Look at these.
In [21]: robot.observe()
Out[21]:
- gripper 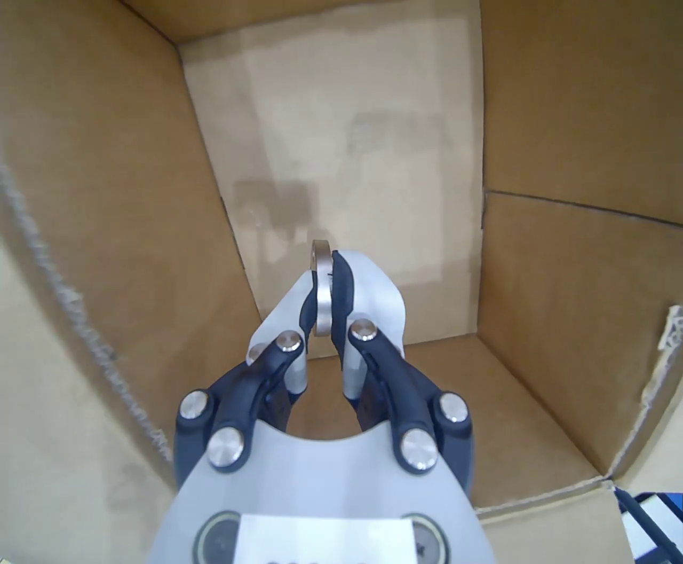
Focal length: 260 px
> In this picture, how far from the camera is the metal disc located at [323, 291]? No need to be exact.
12 cm.
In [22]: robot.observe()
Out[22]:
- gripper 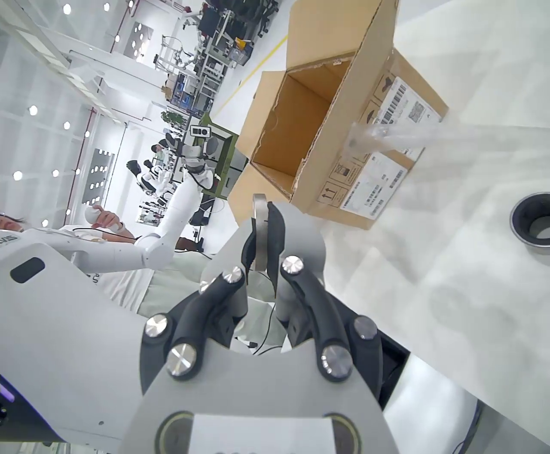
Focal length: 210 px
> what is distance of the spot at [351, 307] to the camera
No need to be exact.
40 cm.
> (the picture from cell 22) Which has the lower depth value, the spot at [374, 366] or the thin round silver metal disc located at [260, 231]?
The spot at [374, 366].
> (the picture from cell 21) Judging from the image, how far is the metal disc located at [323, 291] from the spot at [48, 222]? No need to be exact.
10 cm.
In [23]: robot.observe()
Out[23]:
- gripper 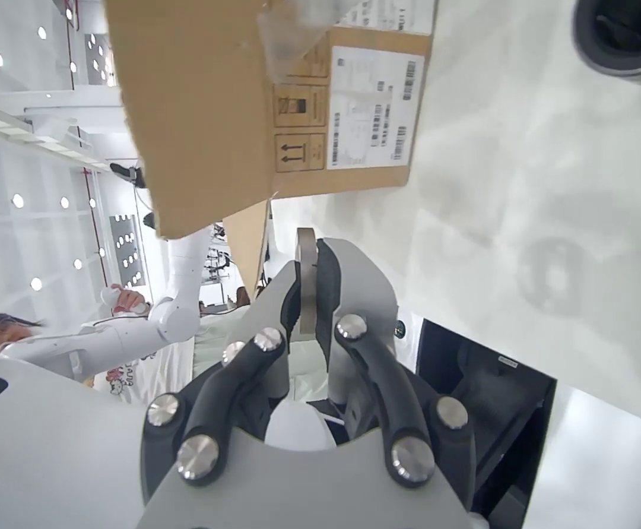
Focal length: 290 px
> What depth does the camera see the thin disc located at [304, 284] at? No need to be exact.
12 cm.
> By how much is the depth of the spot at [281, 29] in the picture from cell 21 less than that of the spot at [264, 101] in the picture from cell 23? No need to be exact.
6 cm.
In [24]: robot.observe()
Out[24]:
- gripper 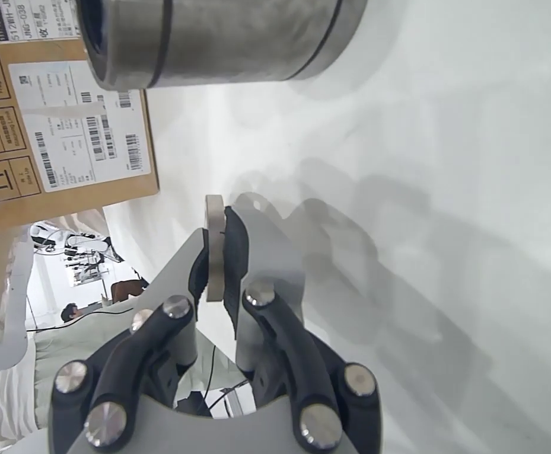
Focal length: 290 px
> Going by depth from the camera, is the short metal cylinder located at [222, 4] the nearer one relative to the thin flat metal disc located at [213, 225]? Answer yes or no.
Yes.
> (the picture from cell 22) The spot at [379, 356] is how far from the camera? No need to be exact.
6 cm.
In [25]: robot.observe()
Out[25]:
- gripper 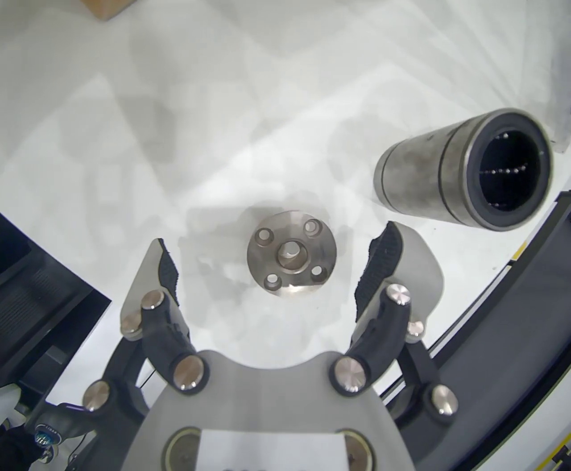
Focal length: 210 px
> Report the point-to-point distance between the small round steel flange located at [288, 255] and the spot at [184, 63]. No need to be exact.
14 cm.
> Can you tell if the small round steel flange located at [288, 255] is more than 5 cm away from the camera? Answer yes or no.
Yes.
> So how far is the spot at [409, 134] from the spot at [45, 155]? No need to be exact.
26 cm.
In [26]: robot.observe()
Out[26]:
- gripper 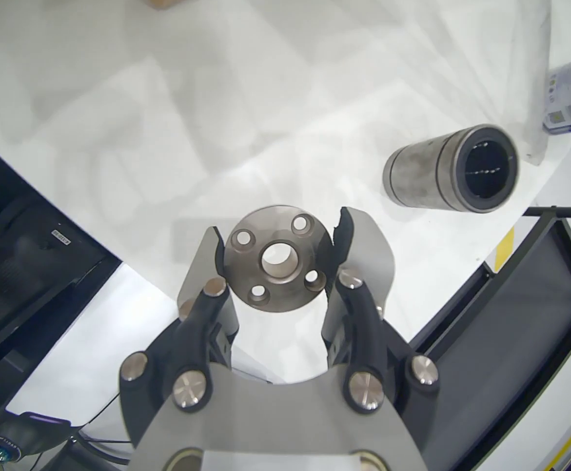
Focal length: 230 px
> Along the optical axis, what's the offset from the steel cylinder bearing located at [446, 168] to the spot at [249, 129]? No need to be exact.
4 cm.
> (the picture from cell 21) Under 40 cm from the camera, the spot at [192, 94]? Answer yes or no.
Yes.
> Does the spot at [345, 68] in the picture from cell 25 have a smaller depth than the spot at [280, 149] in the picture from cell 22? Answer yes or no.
Yes.
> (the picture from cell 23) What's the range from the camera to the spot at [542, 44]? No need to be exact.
18 cm.
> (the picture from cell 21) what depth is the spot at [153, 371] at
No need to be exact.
11 cm.
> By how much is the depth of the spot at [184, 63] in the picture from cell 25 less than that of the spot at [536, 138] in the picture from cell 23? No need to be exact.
6 cm.
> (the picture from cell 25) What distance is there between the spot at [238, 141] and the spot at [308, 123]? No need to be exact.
5 cm.
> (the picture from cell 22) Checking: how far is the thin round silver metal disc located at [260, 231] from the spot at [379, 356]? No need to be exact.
8 cm.
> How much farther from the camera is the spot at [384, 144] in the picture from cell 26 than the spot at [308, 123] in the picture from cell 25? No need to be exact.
5 cm.
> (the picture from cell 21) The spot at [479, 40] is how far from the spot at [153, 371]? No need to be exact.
29 cm.
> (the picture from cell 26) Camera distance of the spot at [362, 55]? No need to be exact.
18 cm.
